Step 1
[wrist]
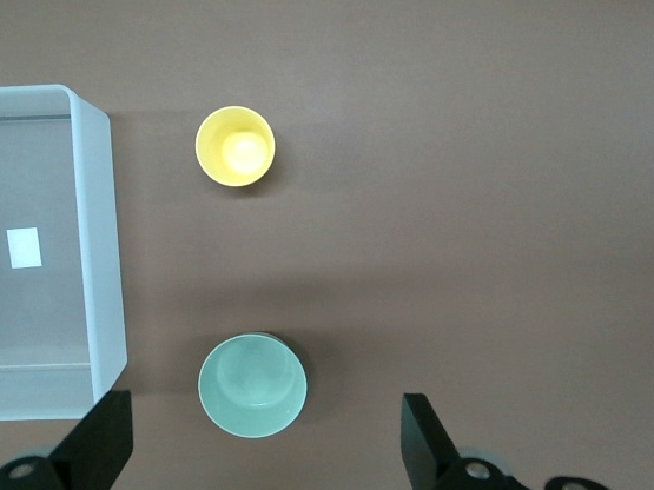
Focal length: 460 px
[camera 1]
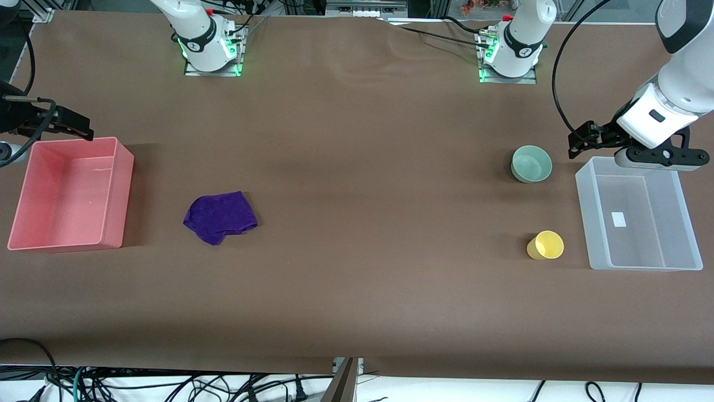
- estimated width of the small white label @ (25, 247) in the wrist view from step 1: 3 cm.
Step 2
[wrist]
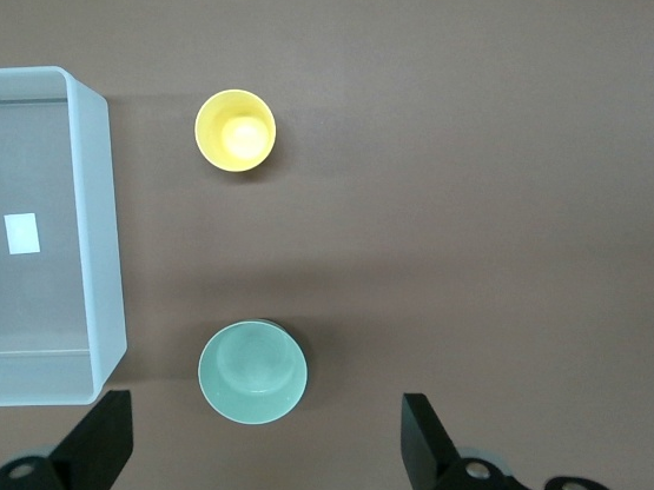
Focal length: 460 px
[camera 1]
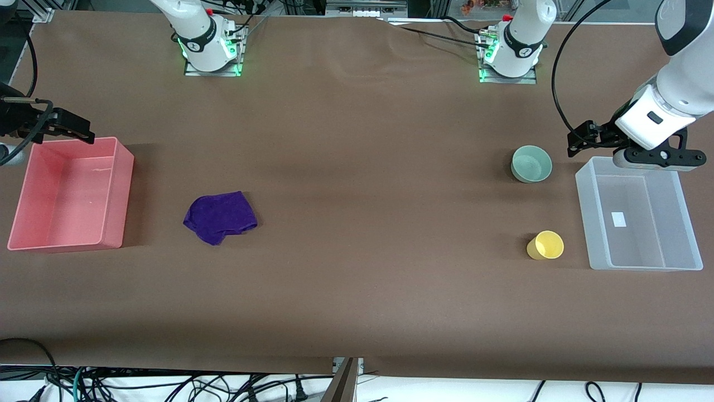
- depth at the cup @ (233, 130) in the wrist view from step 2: 50 cm.
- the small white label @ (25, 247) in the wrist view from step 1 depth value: 53 cm.
